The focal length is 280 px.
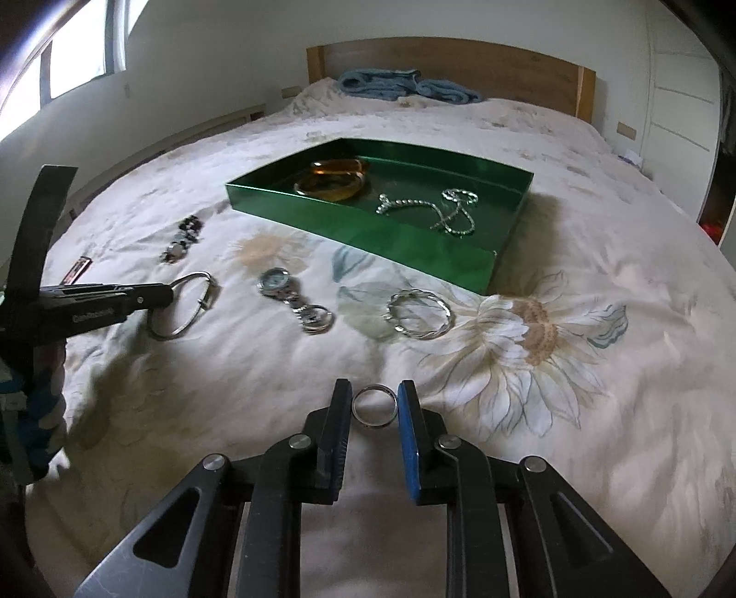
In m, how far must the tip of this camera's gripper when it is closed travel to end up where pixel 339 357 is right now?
0.028

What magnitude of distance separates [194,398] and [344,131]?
67.2 centimetres

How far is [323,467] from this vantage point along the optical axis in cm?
6.5

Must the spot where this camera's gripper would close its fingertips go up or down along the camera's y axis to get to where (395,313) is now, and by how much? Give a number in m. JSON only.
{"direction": "up", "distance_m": 0.037}

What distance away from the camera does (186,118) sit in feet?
3.553

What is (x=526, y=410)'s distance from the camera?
11.5cm

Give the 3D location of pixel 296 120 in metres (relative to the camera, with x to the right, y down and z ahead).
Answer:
(-0.350, -0.861, 1.016)

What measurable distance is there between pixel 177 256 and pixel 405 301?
0.231 meters

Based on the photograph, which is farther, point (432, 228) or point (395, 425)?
point (432, 228)

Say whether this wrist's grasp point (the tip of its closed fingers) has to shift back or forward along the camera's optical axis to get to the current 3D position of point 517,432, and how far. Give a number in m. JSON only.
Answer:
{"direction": "back", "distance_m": 0.021}

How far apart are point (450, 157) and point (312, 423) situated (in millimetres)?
355

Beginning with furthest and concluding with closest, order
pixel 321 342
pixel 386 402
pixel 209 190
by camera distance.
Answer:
pixel 209 190 → pixel 321 342 → pixel 386 402

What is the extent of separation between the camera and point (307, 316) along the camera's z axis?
0.167 meters

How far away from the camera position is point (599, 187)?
0.344 meters

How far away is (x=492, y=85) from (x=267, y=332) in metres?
1.789

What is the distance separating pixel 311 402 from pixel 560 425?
0.396 feet

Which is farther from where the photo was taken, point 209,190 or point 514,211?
point 209,190

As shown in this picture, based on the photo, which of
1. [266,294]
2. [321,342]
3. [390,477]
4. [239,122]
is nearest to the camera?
[390,477]

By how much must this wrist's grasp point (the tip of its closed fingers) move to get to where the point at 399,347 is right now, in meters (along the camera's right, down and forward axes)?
(0.012, -0.019, 0.018)

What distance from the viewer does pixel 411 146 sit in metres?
0.339

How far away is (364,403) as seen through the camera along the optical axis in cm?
12.6

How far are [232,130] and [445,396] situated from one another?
126.9 cm

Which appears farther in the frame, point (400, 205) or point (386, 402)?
point (400, 205)

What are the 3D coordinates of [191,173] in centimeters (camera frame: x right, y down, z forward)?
(-41.1, -31.5, 48.3)

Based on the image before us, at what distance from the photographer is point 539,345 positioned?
0.454ft

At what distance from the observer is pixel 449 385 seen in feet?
0.424

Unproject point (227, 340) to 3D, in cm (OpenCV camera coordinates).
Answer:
(-8.9, 1.6, 15.5)
